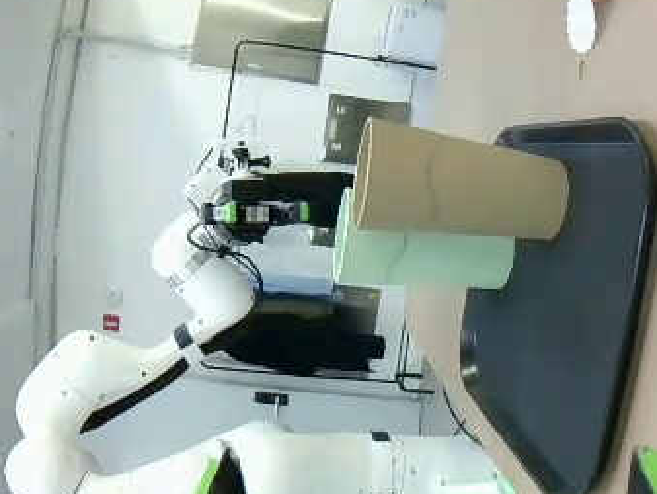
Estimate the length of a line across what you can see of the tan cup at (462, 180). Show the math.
True span ≈ 7.0 cm
Opposite edges: (459, 233), (465, 139)
Apparent span = √((465 − 459)² + (233 − 139)²) = 94 px
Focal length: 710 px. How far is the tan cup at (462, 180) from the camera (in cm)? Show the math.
Depth = focal length × true span / apparent span = 710 × 7.0 / 94 = 52.9 cm
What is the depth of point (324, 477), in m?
0.911
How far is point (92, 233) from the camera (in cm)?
396.5
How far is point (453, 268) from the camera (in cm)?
63.5
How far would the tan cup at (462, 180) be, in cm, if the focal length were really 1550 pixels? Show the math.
Depth = focal length × true span / apparent span = 1550 × 7.0 / 94 = 115.4 cm
